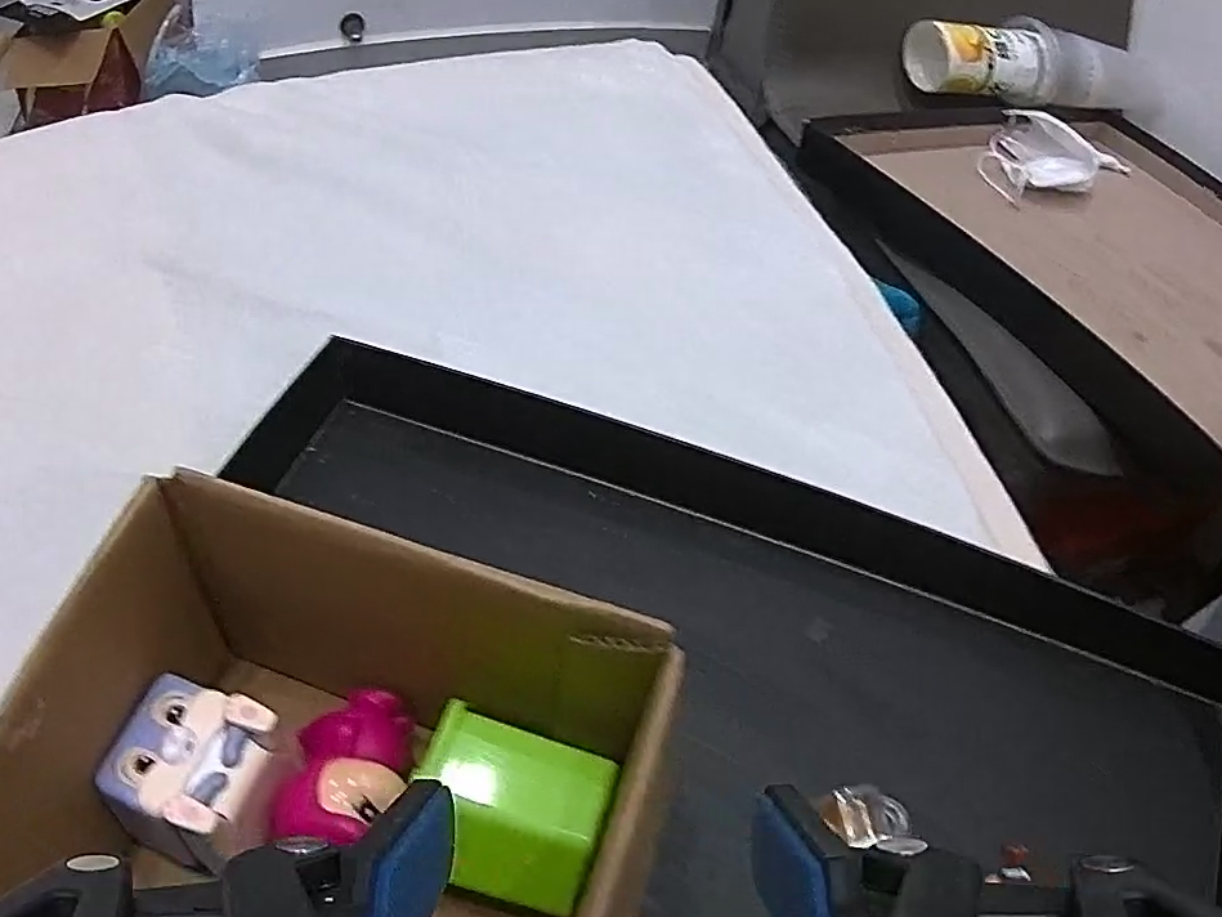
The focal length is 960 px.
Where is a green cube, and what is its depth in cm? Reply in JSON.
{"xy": [533, 800], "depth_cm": 25.4}
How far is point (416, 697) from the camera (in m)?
0.291
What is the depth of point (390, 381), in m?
0.388
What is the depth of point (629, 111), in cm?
57.8
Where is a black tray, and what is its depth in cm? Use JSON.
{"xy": [855, 643], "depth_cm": 35.7}
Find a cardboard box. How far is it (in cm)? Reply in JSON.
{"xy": [240, 590], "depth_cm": 28.1}
